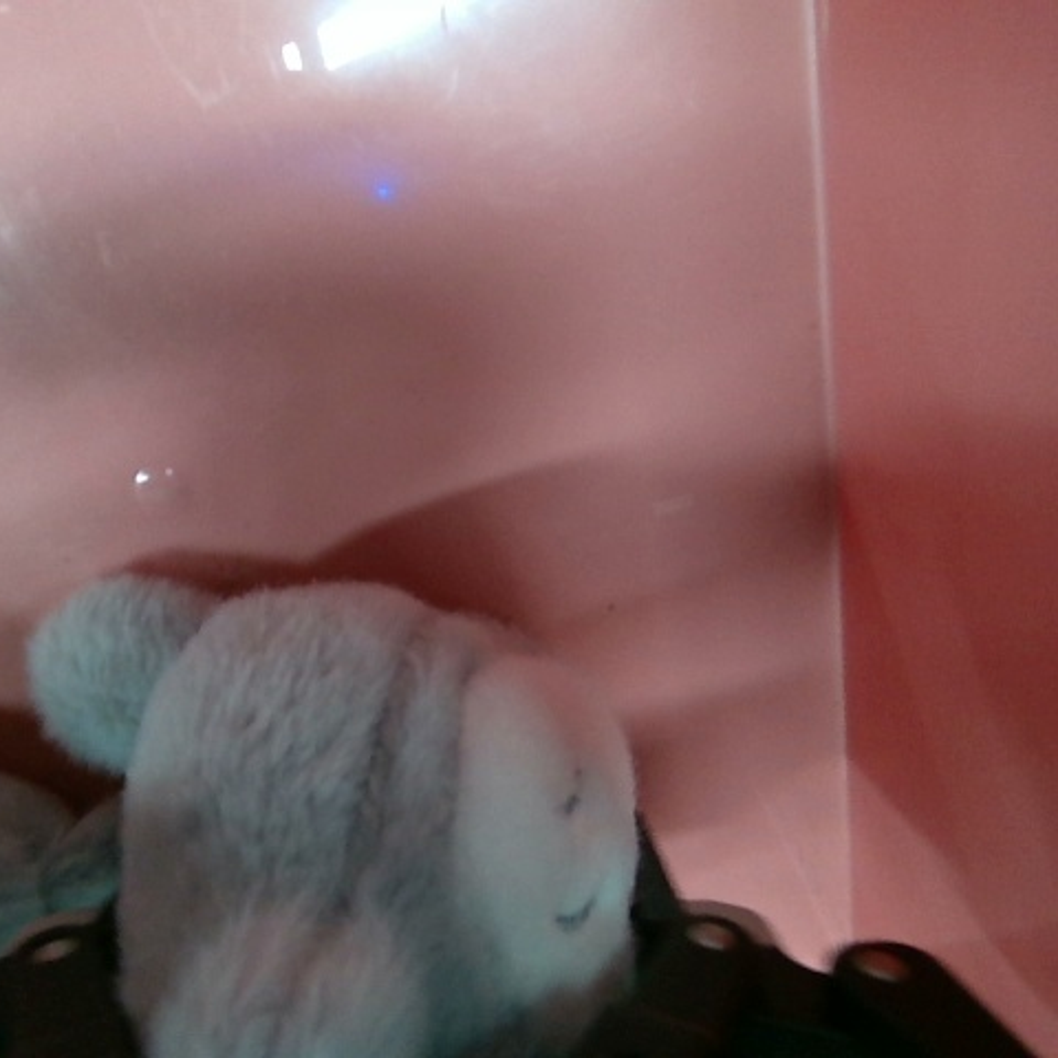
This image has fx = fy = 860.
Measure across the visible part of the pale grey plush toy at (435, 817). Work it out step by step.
True size ≈ 6.6 cm
Edge pixels: (124, 817), (633, 817)
Size in the image = 633 − 124 = 509 px
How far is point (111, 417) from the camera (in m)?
0.136
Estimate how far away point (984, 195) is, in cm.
8.7
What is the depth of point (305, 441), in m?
0.138
